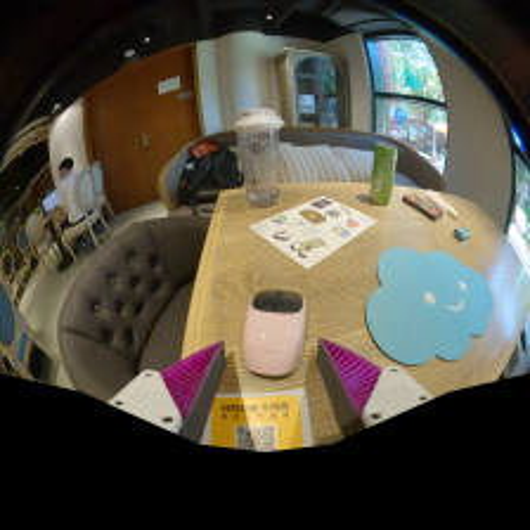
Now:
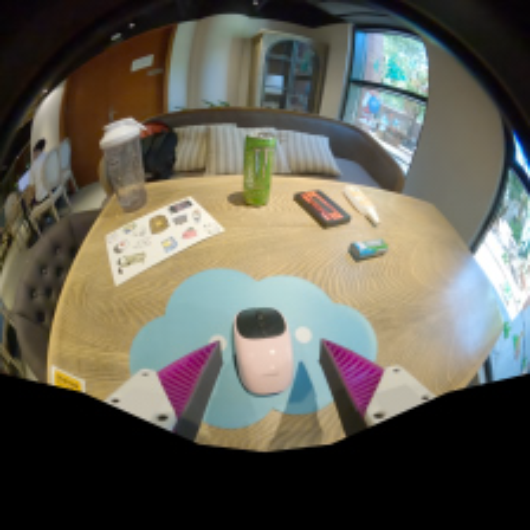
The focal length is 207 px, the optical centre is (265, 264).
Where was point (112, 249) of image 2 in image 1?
[271, 237]
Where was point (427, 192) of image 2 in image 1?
[463, 193]
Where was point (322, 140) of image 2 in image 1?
[372, 154]
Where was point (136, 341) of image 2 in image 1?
[369, 314]
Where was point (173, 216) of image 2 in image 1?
[323, 210]
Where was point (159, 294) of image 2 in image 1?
[364, 270]
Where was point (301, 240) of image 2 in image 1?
[427, 228]
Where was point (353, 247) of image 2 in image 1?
[457, 232]
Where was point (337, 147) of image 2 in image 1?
hidden
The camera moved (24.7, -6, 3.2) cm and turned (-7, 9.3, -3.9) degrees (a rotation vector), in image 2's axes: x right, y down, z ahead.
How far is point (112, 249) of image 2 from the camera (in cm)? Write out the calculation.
Same point in image 1: (271, 237)
Lens distortion: too large to triangulate
Depth ≈ 31.0 cm
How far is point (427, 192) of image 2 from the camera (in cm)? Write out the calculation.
Same point in image 1: (463, 193)
Lens distortion: too large to triangulate
Depth ≈ 94.0 cm
